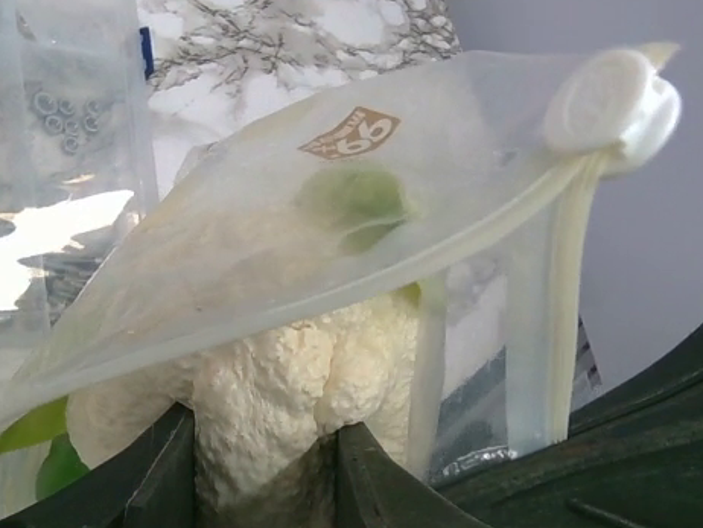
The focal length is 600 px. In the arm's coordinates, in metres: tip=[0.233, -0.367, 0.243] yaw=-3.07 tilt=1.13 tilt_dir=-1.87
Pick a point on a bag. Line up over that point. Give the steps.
Bag: pixel (435, 239)
Going straight down, the gripper lands at: (28, 425)
Offset right in the picture ≈ 0.000 m
Offset up in the picture ≈ 0.033 m
Picture right, in the arm's axes = (cos(yaw), sin(yaw)) = (cos(-3.07), sin(-3.07)) = (-0.997, -0.072)
Picture up, in the arm's axes = (-sin(yaw), cos(yaw)) = (0.072, -0.997)
Move = offset right × picture right + offset up × picture up = 0.000 × (-0.997, -0.072) + 0.033 × (0.072, -0.997) = (0.002, -0.033) m
Goal = tip + move = (0.233, -0.367) + (0.002, -0.033) = (0.235, -0.400) m
Distance to move = √(0.002² + (-0.033)²) = 0.033 m
Lined up already (within 0.02 m)? 0.033 ≥ 0.02, so no
